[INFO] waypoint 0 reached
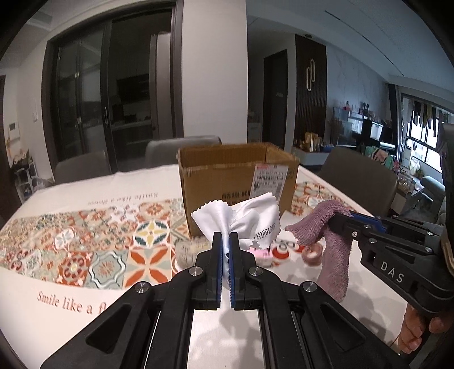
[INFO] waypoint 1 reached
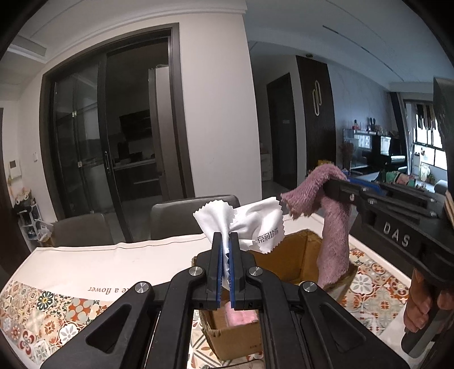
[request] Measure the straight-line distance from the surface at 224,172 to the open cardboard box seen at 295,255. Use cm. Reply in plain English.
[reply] Roughly 114.7cm.
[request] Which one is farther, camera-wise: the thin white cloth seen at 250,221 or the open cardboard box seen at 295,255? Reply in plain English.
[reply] It would be the open cardboard box.
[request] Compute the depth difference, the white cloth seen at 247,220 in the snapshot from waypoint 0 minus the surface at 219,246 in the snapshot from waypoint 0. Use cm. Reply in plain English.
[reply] It's 3.7cm deeper.
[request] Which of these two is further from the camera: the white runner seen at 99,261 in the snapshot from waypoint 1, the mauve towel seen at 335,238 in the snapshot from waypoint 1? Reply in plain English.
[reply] The more distant is the white runner.
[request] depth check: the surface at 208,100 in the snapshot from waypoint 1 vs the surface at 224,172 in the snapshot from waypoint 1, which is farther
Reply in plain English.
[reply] The farther one is the surface at 224,172 in the snapshot from waypoint 1.
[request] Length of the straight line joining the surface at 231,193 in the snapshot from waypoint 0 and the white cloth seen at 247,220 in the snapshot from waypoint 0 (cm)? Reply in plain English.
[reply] About 17.3cm, straight-line.
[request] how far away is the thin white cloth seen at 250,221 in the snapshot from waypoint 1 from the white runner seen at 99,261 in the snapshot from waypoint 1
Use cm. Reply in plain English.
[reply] Looks like 61.0cm.
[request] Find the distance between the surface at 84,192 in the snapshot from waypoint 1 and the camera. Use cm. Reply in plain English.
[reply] 130.2cm from the camera.
